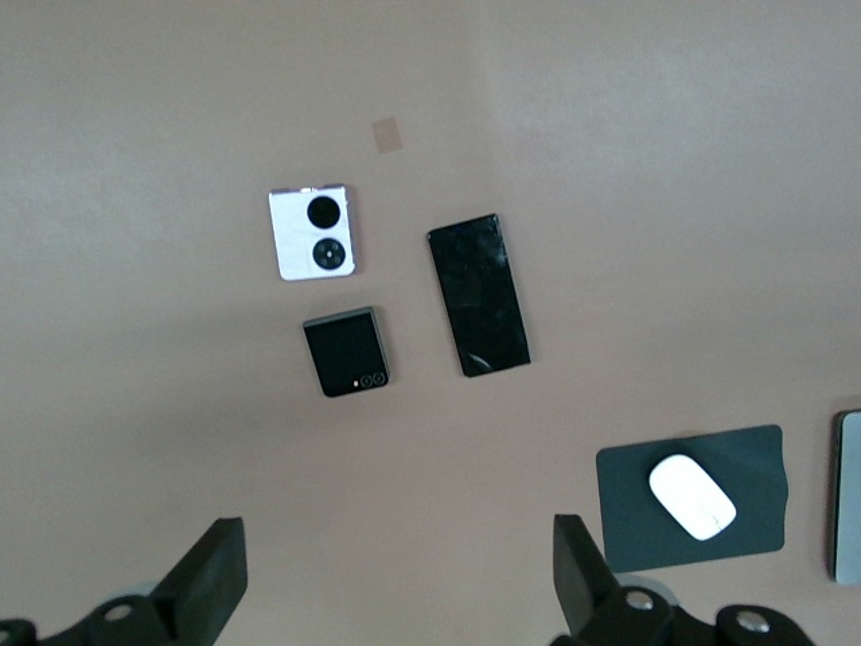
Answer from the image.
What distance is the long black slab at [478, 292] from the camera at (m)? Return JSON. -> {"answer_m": 0.527}
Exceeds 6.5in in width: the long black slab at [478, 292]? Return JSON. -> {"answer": false}
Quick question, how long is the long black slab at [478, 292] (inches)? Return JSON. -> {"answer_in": 6.1}
